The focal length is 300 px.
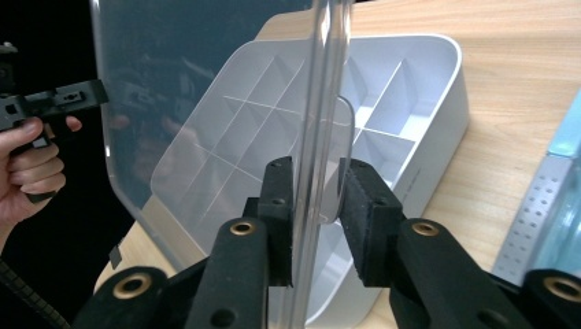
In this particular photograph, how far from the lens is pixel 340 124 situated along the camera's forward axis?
8.9cm

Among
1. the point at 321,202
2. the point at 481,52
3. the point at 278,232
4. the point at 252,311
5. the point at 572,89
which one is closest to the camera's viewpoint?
the point at 252,311

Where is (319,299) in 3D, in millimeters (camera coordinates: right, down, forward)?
(26, 116, 253)

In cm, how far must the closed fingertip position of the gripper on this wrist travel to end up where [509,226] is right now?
17.8

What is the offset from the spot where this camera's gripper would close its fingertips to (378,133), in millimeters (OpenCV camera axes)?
(63, -31, 128)

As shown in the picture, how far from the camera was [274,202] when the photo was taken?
0.245 ft

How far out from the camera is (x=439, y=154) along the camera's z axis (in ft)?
0.74

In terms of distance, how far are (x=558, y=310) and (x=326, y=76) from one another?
6.5 centimetres

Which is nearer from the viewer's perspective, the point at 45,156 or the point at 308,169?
the point at 308,169

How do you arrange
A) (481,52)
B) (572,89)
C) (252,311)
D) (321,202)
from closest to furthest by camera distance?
(252,311), (321,202), (572,89), (481,52)

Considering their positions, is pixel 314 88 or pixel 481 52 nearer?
pixel 314 88

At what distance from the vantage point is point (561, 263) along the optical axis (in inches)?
7.06

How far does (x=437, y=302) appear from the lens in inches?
1.97

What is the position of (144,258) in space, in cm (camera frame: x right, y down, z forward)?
(-22.4, 14.5, 45.6)

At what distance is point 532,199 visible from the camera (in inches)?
5.47

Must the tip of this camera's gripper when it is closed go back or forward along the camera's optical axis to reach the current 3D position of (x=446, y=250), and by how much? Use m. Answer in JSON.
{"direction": "back", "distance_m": 0.051}

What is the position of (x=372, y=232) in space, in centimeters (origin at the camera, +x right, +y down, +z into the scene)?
(2.1, 1.7, 7.4)

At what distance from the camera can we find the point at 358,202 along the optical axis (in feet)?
0.27

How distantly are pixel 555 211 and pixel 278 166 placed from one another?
0.14 meters

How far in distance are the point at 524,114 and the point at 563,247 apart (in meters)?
0.11

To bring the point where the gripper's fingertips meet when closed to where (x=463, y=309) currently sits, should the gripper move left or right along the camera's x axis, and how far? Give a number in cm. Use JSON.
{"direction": "right", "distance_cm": 1.9}

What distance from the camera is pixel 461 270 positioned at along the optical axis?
0.180 feet

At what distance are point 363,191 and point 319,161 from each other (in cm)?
1.5

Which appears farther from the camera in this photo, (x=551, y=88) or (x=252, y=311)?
(x=551, y=88)

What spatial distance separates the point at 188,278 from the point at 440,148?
0.21 meters

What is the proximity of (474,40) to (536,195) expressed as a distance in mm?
218

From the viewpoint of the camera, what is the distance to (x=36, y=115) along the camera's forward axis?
0.940ft
